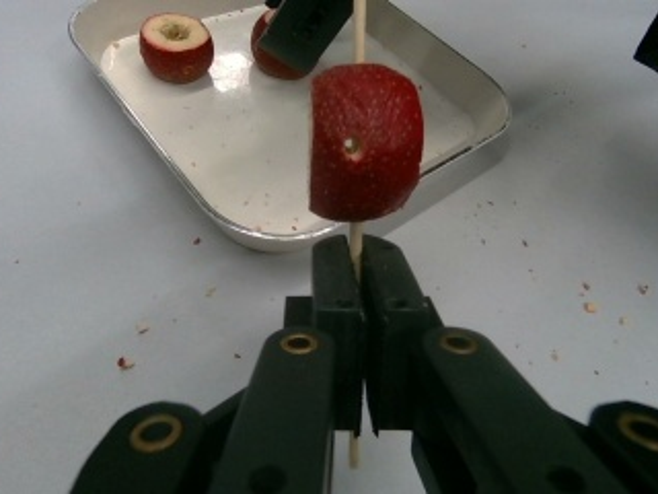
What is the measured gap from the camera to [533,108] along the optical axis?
0.237 meters

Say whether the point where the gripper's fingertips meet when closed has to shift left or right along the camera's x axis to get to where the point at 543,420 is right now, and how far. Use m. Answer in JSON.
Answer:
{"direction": "right", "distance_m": 0.022}

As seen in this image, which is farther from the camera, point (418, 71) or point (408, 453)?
point (418, 71)

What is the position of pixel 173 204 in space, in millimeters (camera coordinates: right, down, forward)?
(-55, -15, 156)

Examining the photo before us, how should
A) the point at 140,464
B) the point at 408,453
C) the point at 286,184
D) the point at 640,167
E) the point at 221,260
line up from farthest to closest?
the point at 640,167 → the point at 286,184 → the point at 221,260 → the point at 408,453 → the point at 140,464

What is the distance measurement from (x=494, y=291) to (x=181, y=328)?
4.28 inches

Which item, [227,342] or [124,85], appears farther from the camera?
[124,85]

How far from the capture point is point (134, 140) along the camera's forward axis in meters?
0.169

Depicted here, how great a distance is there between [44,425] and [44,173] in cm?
8.8

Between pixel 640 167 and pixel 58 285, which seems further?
pixel 640 167

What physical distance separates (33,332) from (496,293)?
0.492 feet

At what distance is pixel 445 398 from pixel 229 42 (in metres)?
0.202

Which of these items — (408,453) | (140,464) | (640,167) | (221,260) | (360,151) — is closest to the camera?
(140,464)

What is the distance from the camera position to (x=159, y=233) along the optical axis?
0.148 metres

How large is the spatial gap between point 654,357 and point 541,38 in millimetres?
210

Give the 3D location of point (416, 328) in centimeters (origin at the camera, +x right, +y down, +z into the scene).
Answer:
(1.4, 1.3, 7.4)

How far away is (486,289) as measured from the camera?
164 mm

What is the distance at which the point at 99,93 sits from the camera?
0.179 metres

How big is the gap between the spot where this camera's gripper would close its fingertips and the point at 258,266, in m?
0.045

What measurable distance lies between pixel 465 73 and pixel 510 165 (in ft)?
0.162

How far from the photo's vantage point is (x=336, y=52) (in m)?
0.224

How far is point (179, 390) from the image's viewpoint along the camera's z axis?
0.399 feet

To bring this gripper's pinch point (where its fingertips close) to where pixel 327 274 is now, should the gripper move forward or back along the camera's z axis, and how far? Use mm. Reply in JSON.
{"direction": "back", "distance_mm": 26}

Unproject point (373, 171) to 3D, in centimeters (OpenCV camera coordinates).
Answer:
(0.8, -1.3, 8.0)

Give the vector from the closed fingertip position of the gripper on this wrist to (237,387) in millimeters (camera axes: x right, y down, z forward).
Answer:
(-30, 32, 12)

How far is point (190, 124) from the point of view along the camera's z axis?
0.576 feet

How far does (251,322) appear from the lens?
13.7 centimetres
